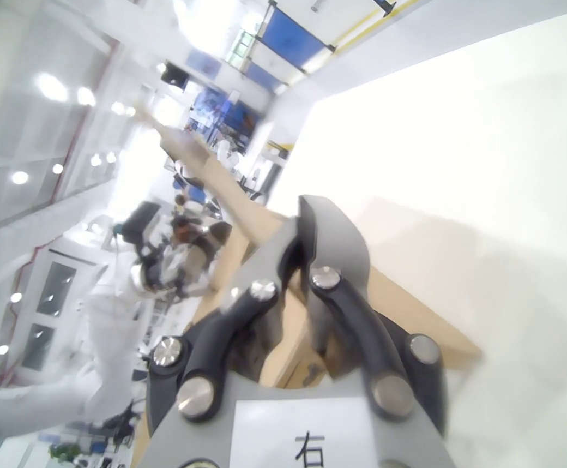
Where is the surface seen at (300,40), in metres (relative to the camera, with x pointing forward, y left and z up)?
(3.930, -0.241, 3.065)

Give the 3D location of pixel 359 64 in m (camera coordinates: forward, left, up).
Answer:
(2.829, -0.860, 1.949)

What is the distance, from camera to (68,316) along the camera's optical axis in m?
6.022

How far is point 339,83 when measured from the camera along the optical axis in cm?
315.6

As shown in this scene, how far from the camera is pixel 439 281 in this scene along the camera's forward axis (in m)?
0.243

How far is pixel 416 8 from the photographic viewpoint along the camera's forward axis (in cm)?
208.8

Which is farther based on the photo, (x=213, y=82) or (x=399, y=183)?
(x=213, y=82)

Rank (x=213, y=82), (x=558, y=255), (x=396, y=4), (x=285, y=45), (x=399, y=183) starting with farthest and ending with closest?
1. (x=213, y=82)
2. (x=285, y=45)
3. (x=396, y=4)
4. (x=399, y=183)
5. (x=558, y=255)

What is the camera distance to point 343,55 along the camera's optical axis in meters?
3.440

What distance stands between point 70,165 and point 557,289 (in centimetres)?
742.2

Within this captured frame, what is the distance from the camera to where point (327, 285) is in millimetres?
88

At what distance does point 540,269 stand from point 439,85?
0.907ft

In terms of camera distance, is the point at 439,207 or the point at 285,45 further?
the point at 285,45

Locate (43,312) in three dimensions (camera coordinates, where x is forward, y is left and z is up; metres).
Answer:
(5.833, 5.227, -1.707)

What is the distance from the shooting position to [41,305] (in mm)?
5821

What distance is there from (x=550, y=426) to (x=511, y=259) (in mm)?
112

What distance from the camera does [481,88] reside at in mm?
262

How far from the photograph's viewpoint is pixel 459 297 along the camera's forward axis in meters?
0.220

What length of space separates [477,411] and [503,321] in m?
0.069

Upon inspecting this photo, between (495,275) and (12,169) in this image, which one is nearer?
(495,275)

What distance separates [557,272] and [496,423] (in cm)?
11.2

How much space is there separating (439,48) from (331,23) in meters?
2.296

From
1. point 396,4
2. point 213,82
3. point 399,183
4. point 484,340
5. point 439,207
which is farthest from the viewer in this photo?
point 213,82
